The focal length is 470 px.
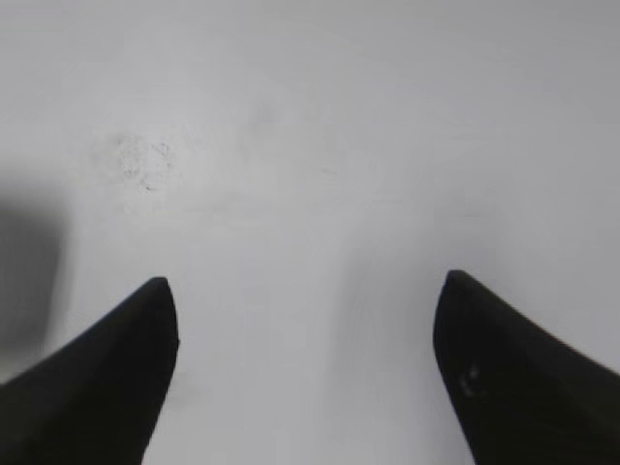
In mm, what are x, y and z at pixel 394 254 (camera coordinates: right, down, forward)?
(67, 32, 385)

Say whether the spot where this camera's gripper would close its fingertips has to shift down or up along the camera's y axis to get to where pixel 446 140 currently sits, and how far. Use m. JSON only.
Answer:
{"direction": "up", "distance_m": 0.086}

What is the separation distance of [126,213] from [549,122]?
349mm

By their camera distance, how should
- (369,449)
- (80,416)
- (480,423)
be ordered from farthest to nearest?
(369,449)
(480,423)
(80,416)

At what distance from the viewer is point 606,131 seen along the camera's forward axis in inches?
15.33

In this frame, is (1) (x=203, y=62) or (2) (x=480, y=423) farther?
(1) (x=203, y=62)

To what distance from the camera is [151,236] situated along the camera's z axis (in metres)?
0.38

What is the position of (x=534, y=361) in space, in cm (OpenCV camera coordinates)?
(3.7, 2.5, 8.1)

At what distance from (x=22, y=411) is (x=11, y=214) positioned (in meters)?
0.37

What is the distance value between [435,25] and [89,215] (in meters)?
0.32

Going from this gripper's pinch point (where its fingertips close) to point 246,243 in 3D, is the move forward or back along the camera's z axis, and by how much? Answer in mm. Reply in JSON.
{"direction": "forward", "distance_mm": 262}

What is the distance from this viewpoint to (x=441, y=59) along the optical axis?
0.39 metres

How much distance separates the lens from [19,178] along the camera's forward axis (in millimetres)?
381

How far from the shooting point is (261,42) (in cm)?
38.5

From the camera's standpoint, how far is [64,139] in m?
0.38

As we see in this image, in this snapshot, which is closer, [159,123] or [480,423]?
[480,423]

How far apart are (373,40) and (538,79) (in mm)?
137

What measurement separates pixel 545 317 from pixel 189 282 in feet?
0.94

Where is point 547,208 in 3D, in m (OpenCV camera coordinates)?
(0.191, -0.005, 0.388)

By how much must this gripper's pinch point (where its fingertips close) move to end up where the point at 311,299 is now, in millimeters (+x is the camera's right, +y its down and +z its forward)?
(1, 43, 262)

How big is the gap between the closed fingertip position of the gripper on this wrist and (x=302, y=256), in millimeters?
263

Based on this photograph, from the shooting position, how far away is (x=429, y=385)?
0.38m

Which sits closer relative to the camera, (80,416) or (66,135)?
(80,416)

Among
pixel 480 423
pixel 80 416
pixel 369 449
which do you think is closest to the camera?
pixel 80 416

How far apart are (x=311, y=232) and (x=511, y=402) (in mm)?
302

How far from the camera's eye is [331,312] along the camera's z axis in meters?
0.38

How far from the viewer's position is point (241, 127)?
0.38 metres
